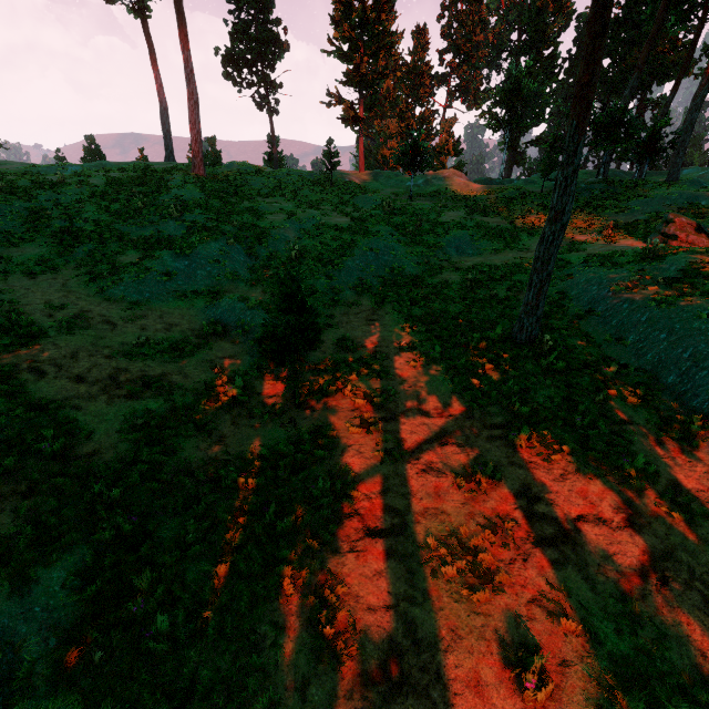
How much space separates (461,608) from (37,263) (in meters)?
19.9

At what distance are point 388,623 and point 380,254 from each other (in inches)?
629

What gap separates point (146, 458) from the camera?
24.1 ft

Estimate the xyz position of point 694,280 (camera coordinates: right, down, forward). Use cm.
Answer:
(1077, -234, 1124)

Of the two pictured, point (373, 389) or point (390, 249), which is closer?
point (373, 389)

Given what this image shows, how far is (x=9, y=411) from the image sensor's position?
25.1ft

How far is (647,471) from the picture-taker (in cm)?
758

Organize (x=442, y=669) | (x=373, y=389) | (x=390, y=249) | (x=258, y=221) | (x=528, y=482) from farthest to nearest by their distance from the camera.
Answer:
1. (x=258, y=221)
2. (x=390, y=249)
3. (x=373, y=389)
4. (x=528, y=482)
5. (x=442, y=669)

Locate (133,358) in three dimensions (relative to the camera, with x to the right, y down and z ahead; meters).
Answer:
(-6.44, 0.11, 10.33)

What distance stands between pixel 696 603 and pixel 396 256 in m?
16.1

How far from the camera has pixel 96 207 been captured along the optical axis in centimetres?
1998

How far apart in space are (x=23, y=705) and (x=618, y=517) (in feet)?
30.8

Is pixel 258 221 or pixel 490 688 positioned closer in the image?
pixel 490 688

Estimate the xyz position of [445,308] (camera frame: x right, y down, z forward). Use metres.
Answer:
(3.63, -1.83, 14.09)

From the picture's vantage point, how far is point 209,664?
460 cm

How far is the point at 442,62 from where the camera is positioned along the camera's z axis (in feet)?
161

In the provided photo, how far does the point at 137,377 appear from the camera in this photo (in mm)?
9641

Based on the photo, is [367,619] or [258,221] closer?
[367,619]

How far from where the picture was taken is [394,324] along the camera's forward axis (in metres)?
13.8

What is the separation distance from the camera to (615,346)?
11.3 meters

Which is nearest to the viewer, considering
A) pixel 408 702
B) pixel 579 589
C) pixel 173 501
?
pixel 408 702

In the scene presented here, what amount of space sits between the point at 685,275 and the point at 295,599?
1487cm

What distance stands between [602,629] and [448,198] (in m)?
33.6
